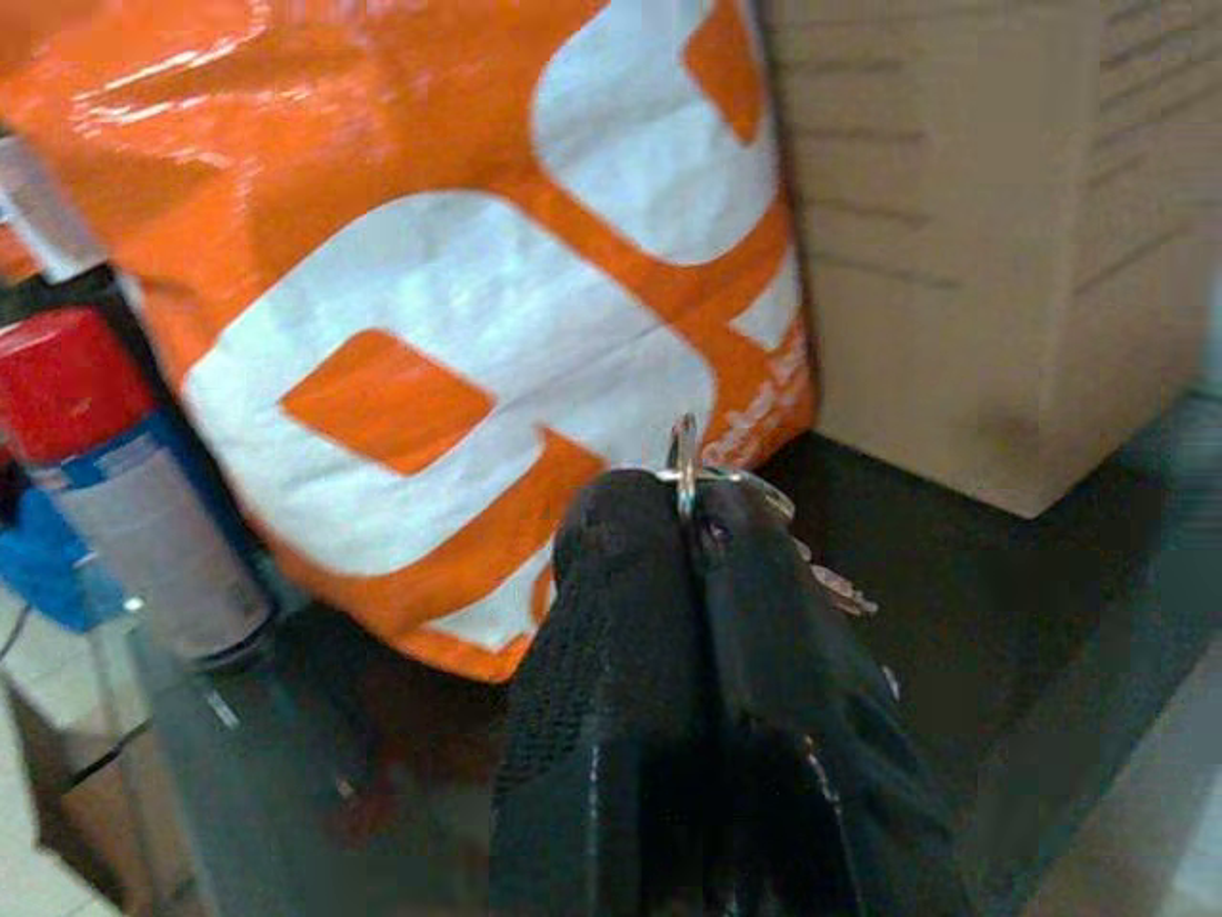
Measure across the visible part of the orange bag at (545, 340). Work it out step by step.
Real span: about 30.8 cm
Edge pixels: (155, 340), (804, 340)
Span in pixels = 804 - 155 = 649 px
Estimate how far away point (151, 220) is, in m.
0.267
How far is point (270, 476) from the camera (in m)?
0.314
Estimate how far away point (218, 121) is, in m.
0.254
